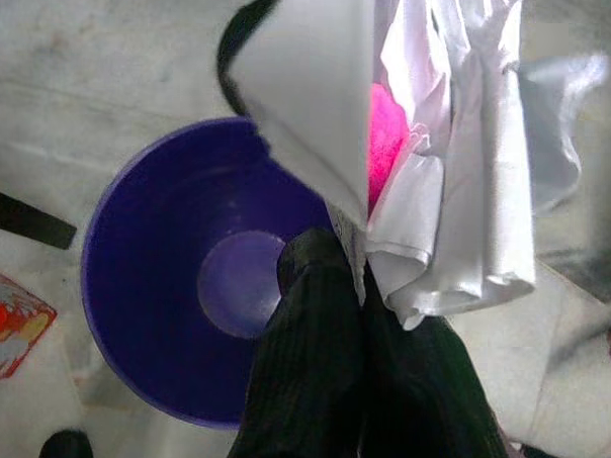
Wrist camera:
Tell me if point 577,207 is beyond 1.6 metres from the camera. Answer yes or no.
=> No
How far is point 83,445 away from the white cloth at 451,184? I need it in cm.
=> About 68.1 centimetres
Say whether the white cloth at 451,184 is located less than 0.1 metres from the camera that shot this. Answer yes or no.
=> Yes
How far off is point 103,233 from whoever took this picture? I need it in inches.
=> About 13.7 inches
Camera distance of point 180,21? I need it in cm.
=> About 70.0 centimetres
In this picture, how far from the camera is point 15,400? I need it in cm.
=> About 58.2 centimetres
